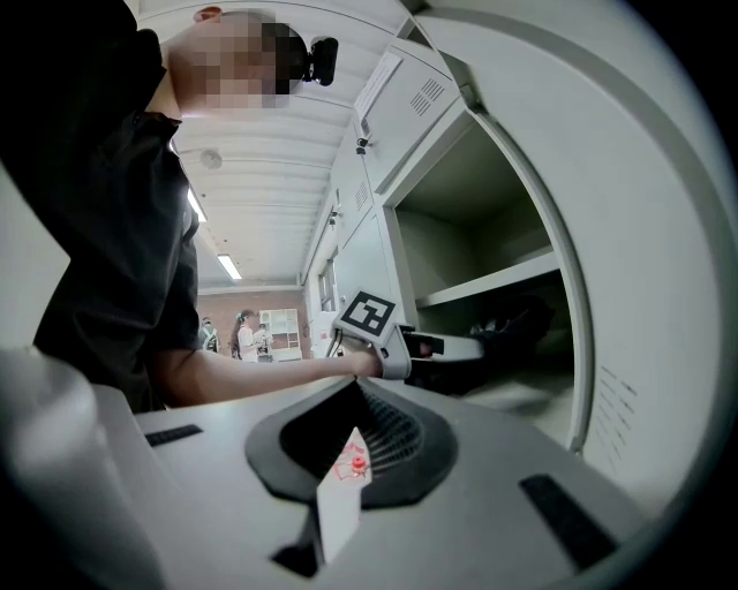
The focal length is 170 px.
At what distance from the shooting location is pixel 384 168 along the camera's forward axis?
32.3 cm

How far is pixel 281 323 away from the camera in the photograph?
4245 millimetres

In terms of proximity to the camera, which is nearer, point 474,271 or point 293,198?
point 474,271

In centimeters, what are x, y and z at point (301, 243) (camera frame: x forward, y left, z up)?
(327.6, 128.1, 98.3)

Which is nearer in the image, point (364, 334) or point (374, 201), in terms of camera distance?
point (364, 334)

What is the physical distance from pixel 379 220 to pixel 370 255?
0.085 m

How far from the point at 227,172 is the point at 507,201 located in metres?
2.493

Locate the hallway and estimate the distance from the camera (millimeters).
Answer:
(276, 297), 4366 millimeters

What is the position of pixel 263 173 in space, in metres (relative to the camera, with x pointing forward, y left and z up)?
(1.619, 1.190, 1.392)

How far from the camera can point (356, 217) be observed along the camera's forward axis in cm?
48.9

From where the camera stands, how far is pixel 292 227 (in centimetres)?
274.7

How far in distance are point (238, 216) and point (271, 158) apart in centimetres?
115.1

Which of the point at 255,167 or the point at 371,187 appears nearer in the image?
the point at 371,187

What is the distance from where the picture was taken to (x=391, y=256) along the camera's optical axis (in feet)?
1.136

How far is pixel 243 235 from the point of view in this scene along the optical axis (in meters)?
2.596

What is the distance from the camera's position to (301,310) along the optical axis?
15.020ft

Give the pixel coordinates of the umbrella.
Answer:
(522,323)

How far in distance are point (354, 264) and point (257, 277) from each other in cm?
466.4

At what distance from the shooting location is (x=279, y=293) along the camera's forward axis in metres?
4.430
